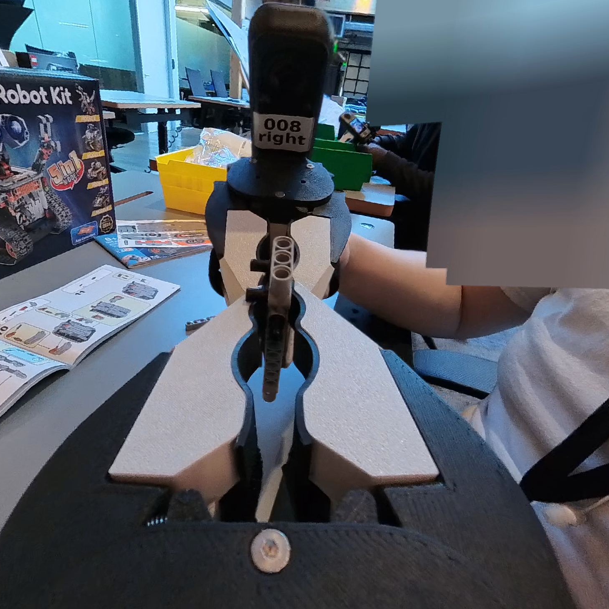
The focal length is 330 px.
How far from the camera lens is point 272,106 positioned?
20.7 cm

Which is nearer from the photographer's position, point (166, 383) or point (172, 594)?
point (172, 594)

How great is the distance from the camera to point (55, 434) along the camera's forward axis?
0.803 ft

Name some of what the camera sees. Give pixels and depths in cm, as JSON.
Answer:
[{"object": "white shirt", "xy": [594, 459], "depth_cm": 21.1}, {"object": "grey table", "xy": [99, 368], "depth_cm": 30.8}, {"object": "grey holed beam", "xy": [272, 355], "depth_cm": 13.8}, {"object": "open instruction booklet", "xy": [11, 351], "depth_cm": 28.4}]

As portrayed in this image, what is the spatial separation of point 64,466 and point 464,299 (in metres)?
0.42

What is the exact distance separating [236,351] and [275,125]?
18.1 centimetres

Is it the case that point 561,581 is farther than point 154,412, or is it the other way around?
point 154,412

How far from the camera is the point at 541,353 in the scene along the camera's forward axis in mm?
284

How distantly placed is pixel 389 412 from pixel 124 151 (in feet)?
17.61

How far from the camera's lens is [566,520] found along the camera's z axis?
202 millimetres

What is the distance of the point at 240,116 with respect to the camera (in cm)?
467.9

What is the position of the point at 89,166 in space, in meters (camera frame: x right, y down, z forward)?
(-0.323, -0.207, 0.489)

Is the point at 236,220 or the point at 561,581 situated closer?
the point at 561,581

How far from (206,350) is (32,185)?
0.48 m

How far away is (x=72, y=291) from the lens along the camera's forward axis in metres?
0.40

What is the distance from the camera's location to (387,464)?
0.216ft

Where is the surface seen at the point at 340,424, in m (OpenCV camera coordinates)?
(0.008, 0.027, 0.074)

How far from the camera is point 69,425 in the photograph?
253 mm
